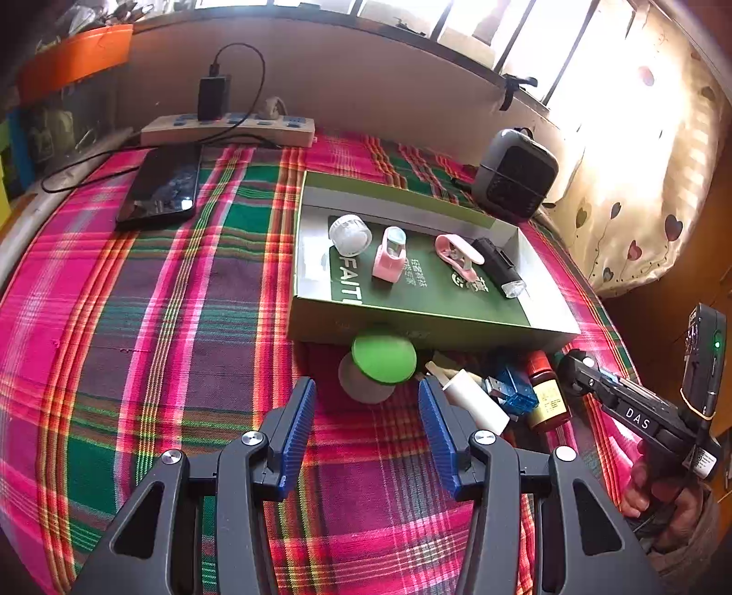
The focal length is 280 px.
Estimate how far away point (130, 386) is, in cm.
10.7
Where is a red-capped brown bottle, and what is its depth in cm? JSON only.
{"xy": [552, 412], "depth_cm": 14.6}
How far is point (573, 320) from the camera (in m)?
0.207
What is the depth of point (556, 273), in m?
0.339
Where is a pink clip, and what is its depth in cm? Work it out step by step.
Pixel: (451, 246)
Edge pixels: (450, 265), (469, 244)
Span in pixels = sqrt((469 - 450)^2 + (265 - 244)^2) = 28 px
True span: about 2.4 cm
Depth = focal length * true span / span in pixels = 280 * 2.4 / 28 = 24.0 cm
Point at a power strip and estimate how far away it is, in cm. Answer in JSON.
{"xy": [291, 131], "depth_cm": 30.7}
